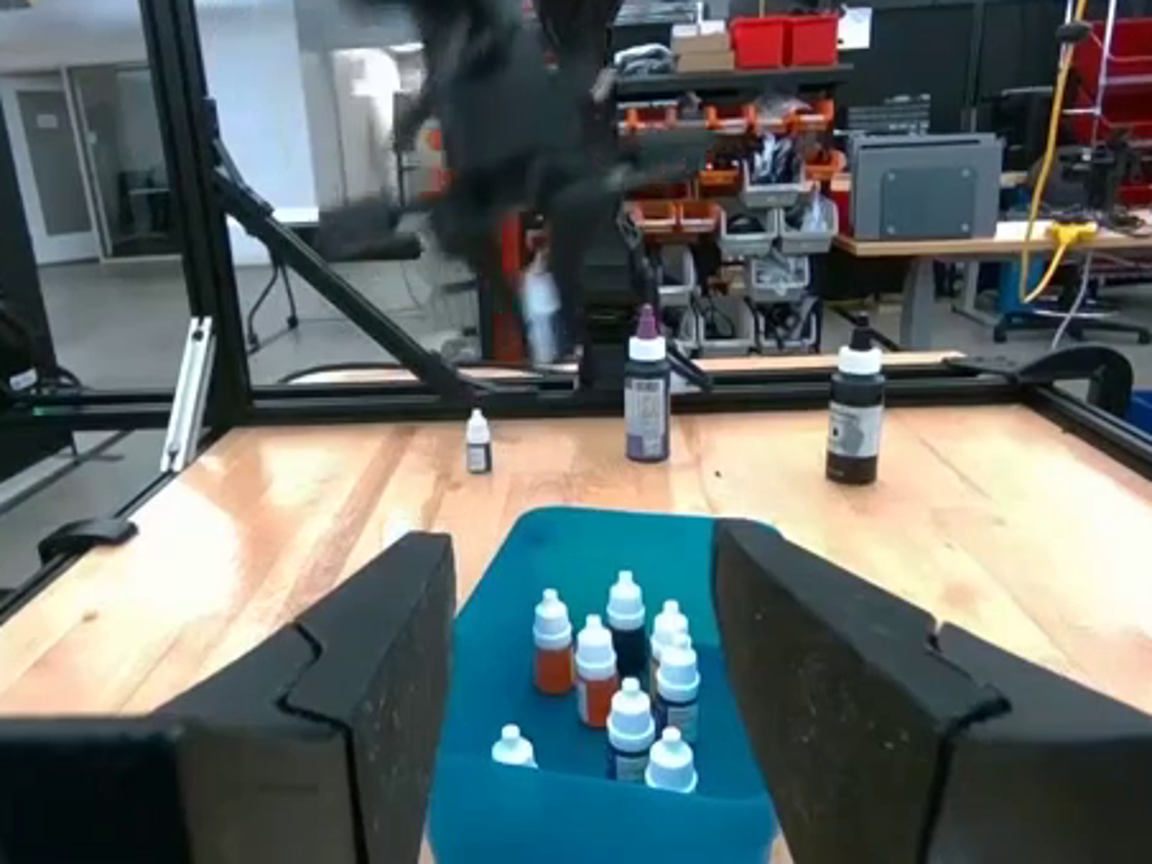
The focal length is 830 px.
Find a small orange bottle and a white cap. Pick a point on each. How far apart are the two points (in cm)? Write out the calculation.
Small orange bottle: at (556, 661), depth: about 39.0 cm
White cap: at (623, 610), depth: about 38.7 cm
Offset in the image plane: about 4.0 cm
Depth offset = 39.0 - 38.7 = 0.3 cm
Total distance = sqrt(offset in the image plane^2 + depth offset^2) = sqrt(4.0^2 + 0.3^2) = 4.0 cm
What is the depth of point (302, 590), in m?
0.512
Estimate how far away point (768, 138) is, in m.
2.428
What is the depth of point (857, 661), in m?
0.071
